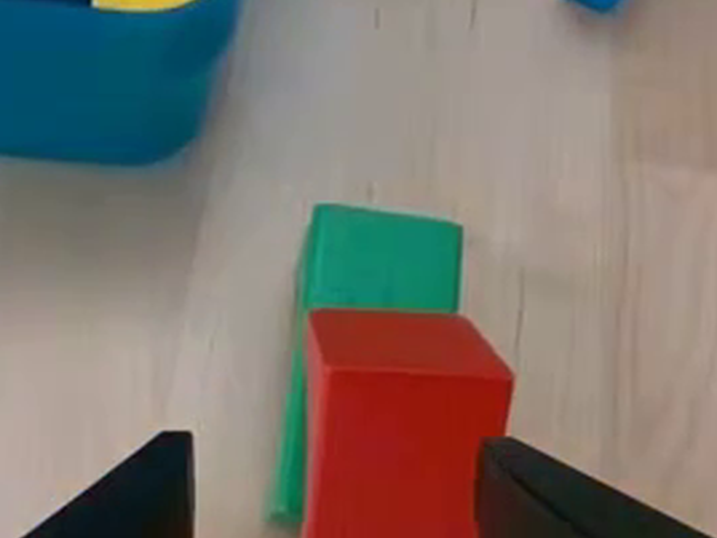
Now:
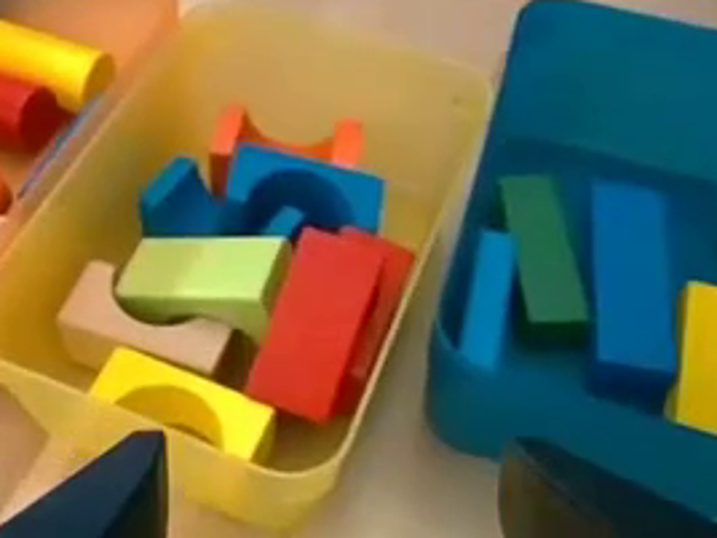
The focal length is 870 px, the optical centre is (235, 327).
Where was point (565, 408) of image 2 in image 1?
out of view
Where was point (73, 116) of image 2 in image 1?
out of view
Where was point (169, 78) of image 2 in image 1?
out of view
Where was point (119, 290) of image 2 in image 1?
out of view
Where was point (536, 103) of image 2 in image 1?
out of view
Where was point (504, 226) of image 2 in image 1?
out of view
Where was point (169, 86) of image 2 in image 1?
out of view
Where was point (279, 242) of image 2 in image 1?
out of view
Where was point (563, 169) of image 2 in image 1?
out of view
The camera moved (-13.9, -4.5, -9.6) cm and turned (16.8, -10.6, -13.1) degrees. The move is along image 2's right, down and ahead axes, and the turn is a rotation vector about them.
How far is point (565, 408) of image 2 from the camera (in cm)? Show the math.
In image 1: out of view, so can't triangulate
Depth by eye ~ 25.9 cm
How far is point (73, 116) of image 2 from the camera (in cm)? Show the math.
In image 1: out of view, so can't triangulate
Depth by eye ~ 39.9 cm
